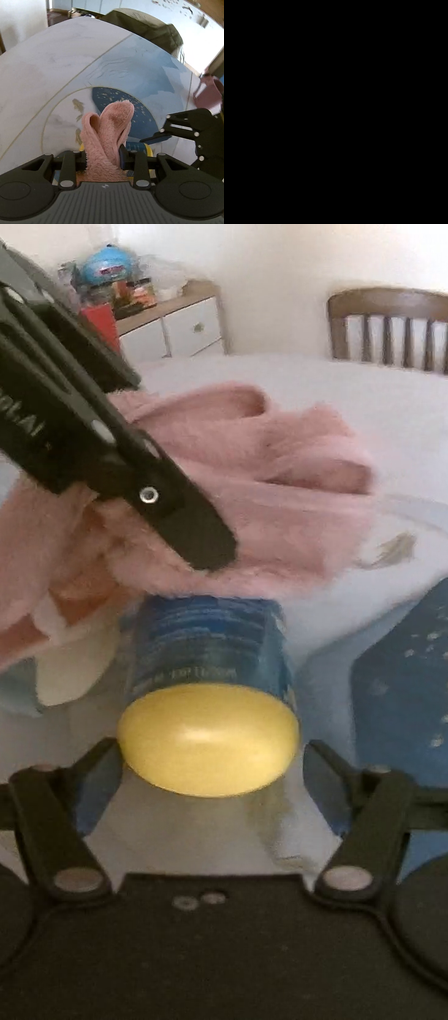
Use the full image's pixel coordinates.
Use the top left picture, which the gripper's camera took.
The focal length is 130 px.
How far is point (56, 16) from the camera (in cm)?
191.9
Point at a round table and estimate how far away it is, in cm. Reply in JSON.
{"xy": [19, 77], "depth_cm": 27.8}
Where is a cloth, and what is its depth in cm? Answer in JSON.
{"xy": [107, 130], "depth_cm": 12.7}
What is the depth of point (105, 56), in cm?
35.3
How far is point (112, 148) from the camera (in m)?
0.120
